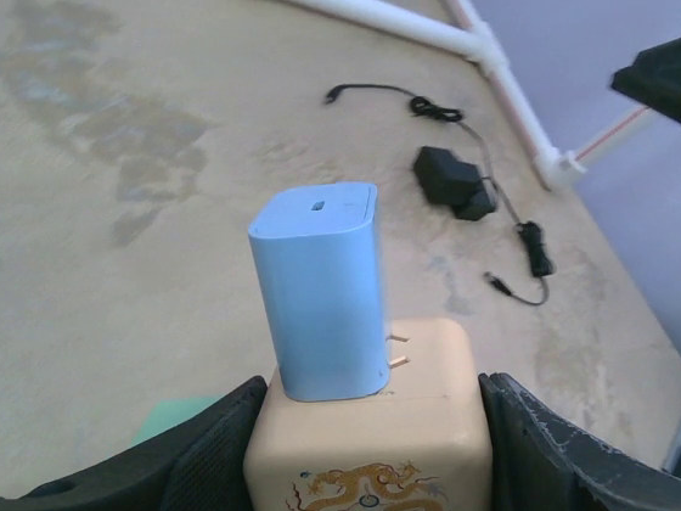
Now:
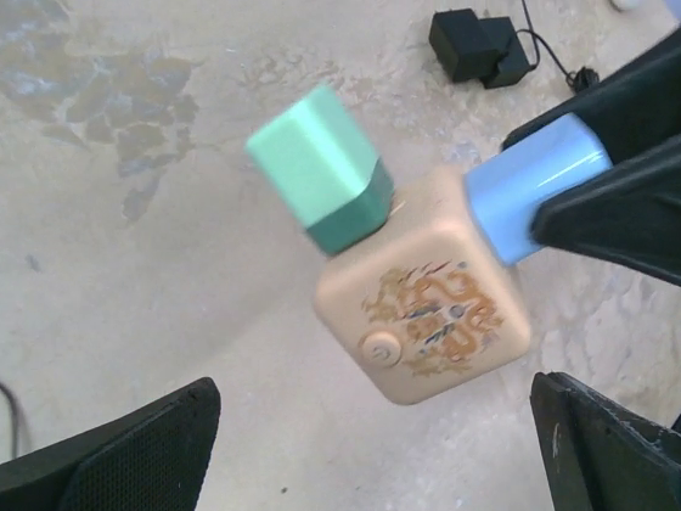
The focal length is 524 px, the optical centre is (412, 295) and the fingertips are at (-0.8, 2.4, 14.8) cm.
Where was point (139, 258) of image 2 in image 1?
[117, 284]
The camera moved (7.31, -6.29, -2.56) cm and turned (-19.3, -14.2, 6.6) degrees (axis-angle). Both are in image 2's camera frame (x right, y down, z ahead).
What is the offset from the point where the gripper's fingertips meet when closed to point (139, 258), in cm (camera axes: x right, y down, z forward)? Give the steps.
Match in image 1: (117, 284)
Lens distortion: small
Without the rotation = (117, 284) rotated by (19.3, 14.2, -6.6) degrees = (251, 136)
Shift in y = 136 - 258 = -122 px
Pixels from centre = 136 - 295 = -159 px
Depth = (focal length * move down - pixels from centre * move ahead) / shift = (524 * (-6.29) - (-159) * (-2.56)) / (-122) = (-3295.96 - 407.04) / (-122) = -3703 / (-122) = 30.4 cm
Right of the camera: about -16.0 cm
Down from the camera: about -2.1 cm
From the fingertips = (right, down, depth) - fingertips = (-16.0, -2.1, 30.4) - (-0.8, 2.4, 14.8) = (-15.2, -4.5, 15.6) cm
If I closed now, would that point be between the fingertips? no
